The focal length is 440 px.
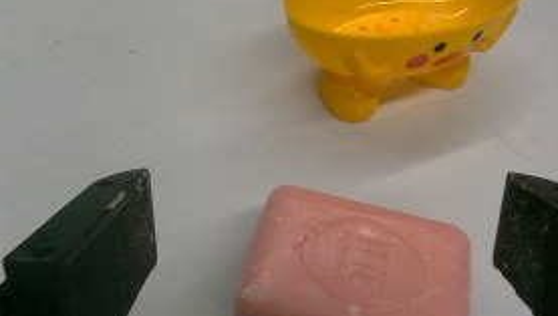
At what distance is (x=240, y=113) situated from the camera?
224mm

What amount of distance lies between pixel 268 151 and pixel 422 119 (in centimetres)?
8.2

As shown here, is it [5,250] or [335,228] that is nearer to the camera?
[335,228]

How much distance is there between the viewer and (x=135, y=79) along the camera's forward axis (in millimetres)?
236

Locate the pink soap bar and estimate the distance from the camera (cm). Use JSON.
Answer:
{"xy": [355, 280], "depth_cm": 14.3}

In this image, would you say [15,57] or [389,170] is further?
[15,57]

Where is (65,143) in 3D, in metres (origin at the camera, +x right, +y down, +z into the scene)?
(-0.101, -0.007, 0.208)

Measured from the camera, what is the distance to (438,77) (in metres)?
0.23

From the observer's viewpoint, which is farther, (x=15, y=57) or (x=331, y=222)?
(x=15, y=57)

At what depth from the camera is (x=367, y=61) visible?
18.5 cm

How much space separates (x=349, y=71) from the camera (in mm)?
192

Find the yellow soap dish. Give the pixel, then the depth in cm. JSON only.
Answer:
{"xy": [403, 13], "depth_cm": 24.1}

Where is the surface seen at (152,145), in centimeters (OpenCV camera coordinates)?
(-6.0, -0.6, 20.9)

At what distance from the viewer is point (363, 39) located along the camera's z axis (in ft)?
0.57

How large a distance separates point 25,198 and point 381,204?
0.16m

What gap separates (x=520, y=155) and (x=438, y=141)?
1.60 inches

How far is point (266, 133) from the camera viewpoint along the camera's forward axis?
217 millimetres

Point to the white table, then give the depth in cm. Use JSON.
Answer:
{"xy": [7, 79], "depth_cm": 23.3}

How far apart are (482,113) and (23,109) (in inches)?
9.33

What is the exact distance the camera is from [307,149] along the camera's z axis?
211 mm
